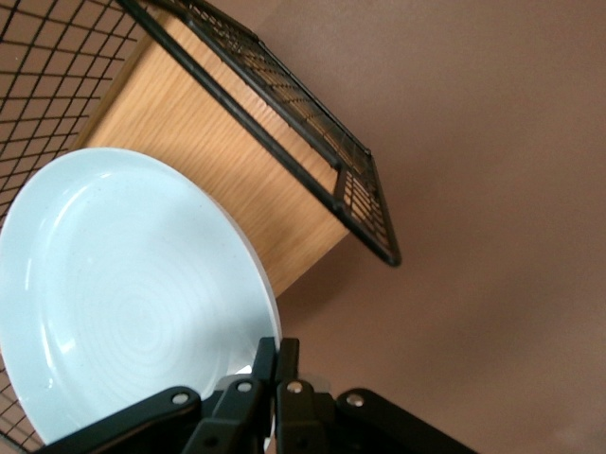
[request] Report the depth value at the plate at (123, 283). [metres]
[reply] Approximately 0.199 m.
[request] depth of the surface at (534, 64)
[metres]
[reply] Approximately 0.307 m.
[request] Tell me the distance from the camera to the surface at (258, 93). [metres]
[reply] Approximately 0.154 m.
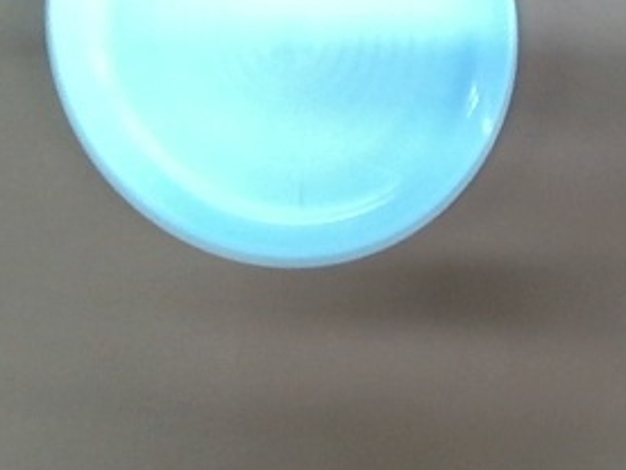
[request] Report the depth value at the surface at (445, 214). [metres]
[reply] Approximately 0.384 m.
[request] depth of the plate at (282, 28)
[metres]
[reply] Approximately 0.372 m.
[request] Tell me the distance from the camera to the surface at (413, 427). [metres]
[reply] Approximately 0.416 m.
